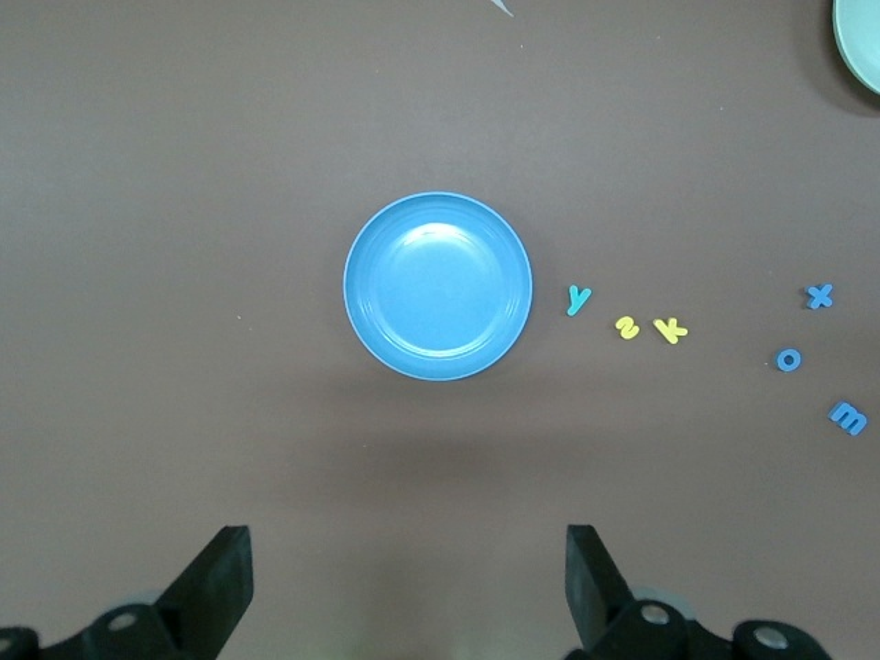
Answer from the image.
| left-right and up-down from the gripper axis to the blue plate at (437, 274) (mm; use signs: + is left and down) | -3, -92 |
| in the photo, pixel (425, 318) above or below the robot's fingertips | above |
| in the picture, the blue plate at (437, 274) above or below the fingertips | above |
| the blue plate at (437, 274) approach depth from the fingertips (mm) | 417 |
